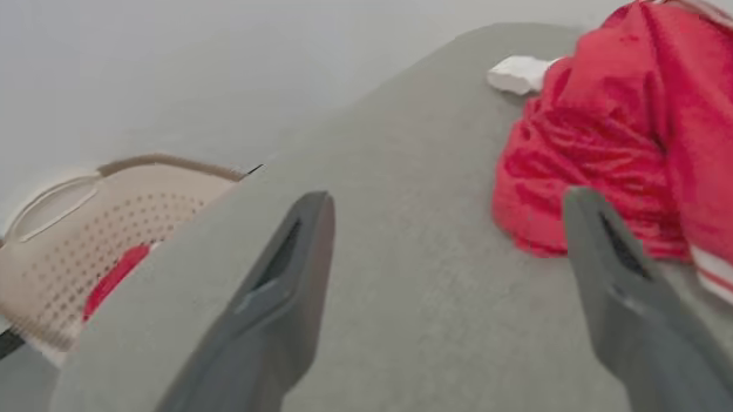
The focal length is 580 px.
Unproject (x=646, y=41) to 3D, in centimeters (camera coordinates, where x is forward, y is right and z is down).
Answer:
(28.6, 15.0, -8.7)

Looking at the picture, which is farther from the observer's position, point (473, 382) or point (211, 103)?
point (211, 103)

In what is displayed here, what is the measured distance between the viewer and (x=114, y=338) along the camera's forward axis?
0.307 meters

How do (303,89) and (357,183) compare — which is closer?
(357,183)

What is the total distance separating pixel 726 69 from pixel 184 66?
0.708 meters

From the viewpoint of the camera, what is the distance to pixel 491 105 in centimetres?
40.7

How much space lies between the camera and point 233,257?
323 millimetres

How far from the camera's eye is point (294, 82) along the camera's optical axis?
0.966 metres

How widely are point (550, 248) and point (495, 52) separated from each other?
26.2cm

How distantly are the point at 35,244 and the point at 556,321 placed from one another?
72.1cm

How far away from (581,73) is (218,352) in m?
0.241

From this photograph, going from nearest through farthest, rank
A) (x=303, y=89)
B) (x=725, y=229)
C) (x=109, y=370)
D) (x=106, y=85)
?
(x=725, y=229) → (x=109, y=370) → (x=106, y=85) → (x=303, y=89)

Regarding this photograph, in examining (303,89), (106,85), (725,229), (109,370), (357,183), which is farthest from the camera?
(303,89)

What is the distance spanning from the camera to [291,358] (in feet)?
0.295

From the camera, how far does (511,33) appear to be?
534 millimetres

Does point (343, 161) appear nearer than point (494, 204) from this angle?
No

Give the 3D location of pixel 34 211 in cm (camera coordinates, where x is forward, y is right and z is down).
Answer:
(78.0, -40.6, 0.3)

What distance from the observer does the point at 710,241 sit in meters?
0.236

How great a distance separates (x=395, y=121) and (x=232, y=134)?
1.897 feet

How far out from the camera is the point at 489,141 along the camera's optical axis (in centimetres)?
36.6

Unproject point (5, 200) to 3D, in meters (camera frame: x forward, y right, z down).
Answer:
(0.756, -0.429, -0.011)

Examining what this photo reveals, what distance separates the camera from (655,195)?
26.9cm

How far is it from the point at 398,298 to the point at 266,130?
2.433 ft
